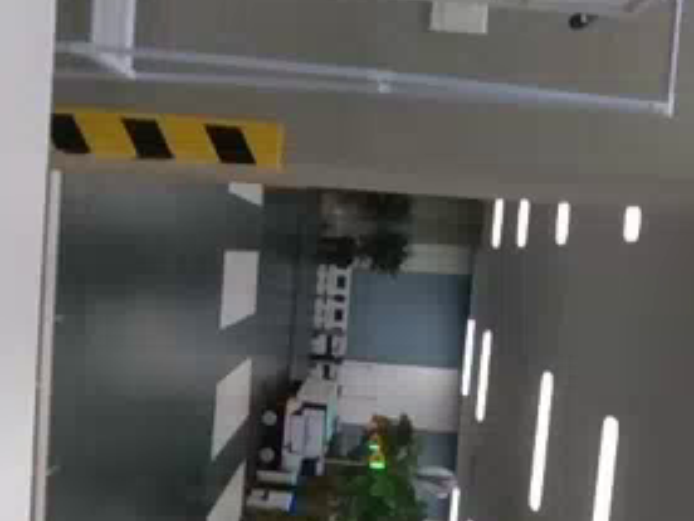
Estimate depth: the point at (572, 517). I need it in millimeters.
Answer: 7196 millimeters
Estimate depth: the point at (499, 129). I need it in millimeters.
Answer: 2187 millimeters
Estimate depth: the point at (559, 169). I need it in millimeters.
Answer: 2182 millimeters
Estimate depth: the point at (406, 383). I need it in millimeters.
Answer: 10639 millimeters
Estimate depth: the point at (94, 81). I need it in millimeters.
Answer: 2202 millimeters
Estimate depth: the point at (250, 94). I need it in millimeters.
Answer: 2206 millimeters
